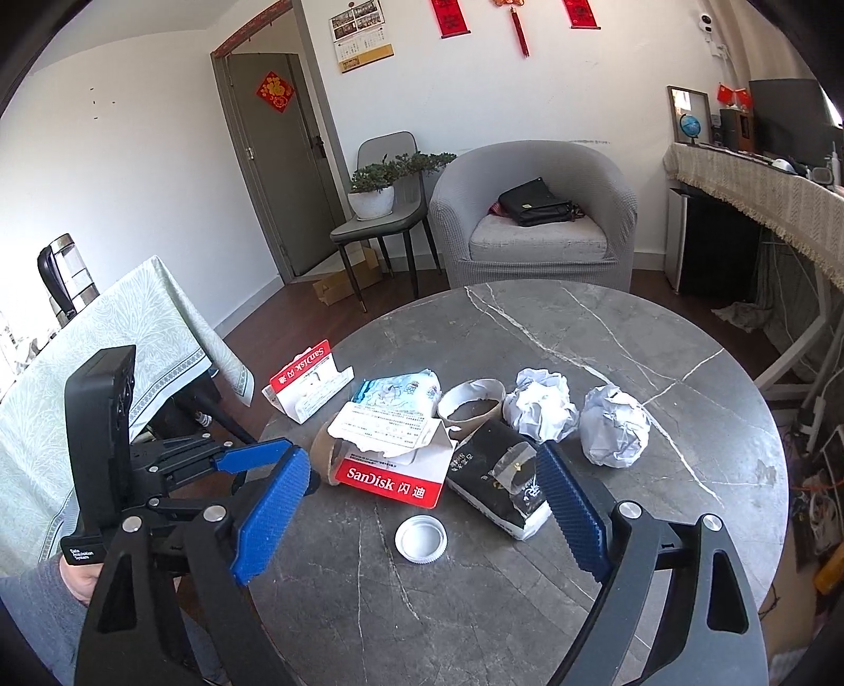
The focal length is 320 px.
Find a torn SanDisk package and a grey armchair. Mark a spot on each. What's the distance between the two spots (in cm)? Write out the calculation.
Torn SanDisk package: at (391, 465), depth ≈ 20.6 cm
Grey armchair: at (485, 246), depth ≈ 103.0 cm
Difference across the image ≈ 49.7 cm
Depth difference = 103.0 − 20.6 = 82.4 cm
Total distance = √(difference across the image² + depth difference²) = √(49.7² + 82.4²) = 96.2 cm
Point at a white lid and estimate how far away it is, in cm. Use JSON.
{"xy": [420, 536], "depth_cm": 17.9}
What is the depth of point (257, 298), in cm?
212.9
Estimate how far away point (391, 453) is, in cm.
17.7
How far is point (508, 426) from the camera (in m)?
0.21
